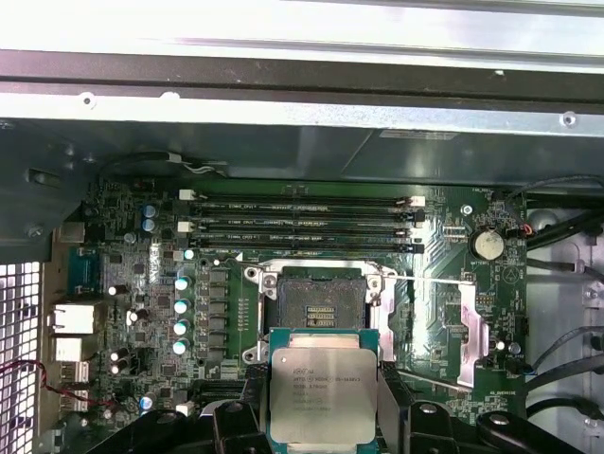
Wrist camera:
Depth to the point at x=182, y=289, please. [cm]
about 24.1 centimetres

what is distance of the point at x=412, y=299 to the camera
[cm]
about 25.5 centimetres

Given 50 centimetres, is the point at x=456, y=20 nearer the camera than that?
yep

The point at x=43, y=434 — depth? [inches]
about 8.3 inches

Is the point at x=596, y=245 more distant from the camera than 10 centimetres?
yep

